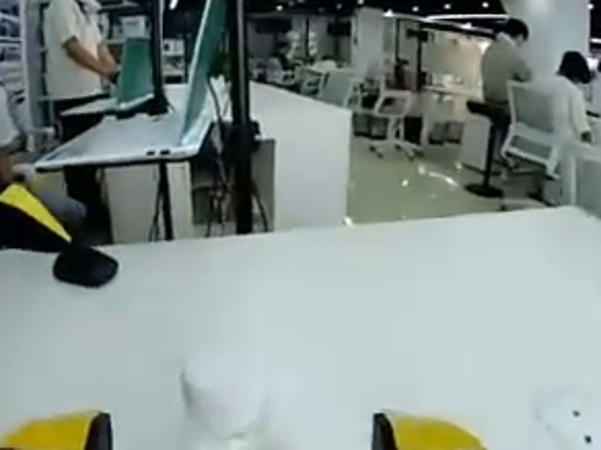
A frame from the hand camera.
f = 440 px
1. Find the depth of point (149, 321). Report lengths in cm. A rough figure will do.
approximately 46 centimeters
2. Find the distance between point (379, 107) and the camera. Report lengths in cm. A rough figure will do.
approximately 469 centimeters
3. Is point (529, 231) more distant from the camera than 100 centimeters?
nope
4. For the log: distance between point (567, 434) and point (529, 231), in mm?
approximately 537 millimeters
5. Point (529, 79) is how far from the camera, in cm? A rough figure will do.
approximately 279 centimeters
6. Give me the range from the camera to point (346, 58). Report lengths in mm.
approximately 5272 millimeters
